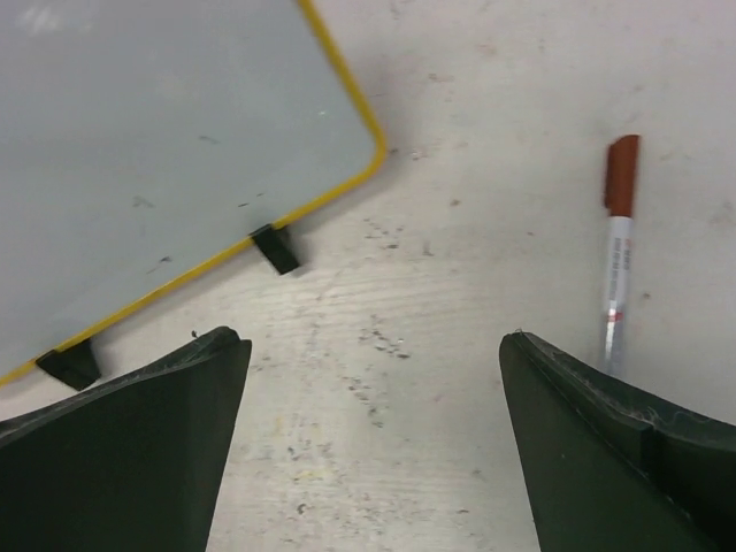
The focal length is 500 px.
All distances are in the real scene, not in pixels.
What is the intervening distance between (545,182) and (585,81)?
0.192ft

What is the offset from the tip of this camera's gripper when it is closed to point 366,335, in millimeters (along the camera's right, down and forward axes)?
(-2, 14, 123)

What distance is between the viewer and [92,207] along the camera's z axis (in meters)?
0.228

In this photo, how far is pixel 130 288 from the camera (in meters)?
0.272

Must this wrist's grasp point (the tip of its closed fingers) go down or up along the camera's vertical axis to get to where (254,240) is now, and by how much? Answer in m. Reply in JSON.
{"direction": "up", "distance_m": 0.036}

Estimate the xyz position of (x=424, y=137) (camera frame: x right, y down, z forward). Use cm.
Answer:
(3.2, -7.7, 27.7)

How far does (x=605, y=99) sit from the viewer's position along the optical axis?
0.256 meters

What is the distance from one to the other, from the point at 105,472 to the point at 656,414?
8.5 centimetres

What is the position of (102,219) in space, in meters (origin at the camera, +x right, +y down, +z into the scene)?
(-0.123, -0.026, 0.234)

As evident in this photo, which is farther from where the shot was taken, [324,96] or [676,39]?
[676,39]

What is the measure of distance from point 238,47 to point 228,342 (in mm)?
124

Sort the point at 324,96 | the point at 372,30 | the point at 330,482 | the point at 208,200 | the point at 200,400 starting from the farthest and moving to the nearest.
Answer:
the point at 372,30, the point at 330,482, the point at 208,200, the point at 324,96, the point at 200,400

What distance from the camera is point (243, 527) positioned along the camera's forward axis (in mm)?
277

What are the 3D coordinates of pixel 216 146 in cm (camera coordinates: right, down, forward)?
(-6.7, -5.7, 22.3)

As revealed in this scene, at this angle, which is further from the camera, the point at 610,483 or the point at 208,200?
the point at 208,200

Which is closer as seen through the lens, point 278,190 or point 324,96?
point 324,96

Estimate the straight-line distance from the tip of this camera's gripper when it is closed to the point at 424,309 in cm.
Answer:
12.1

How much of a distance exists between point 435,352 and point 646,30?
7.96 inches

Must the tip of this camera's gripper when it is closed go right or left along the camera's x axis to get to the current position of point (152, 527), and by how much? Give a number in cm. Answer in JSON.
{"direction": "left", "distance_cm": 3.9}

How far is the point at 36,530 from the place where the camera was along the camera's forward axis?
6.0cm

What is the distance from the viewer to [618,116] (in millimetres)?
254

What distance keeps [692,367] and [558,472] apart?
7.03 inches

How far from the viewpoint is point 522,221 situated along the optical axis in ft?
0.852

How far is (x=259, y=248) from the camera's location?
26.5cm

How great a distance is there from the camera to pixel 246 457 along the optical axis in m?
0.281

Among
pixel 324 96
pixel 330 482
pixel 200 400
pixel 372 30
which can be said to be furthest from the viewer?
pixel 372 30
